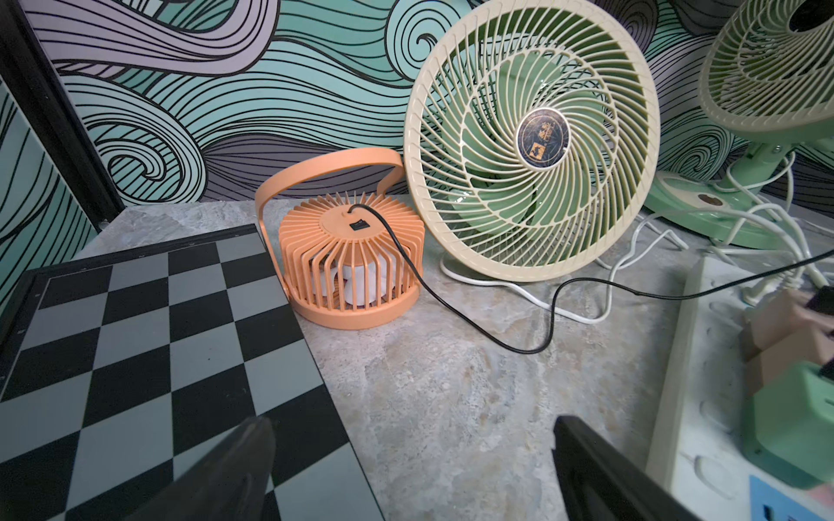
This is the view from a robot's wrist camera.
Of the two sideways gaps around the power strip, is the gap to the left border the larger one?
yes

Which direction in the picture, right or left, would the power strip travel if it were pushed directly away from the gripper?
right

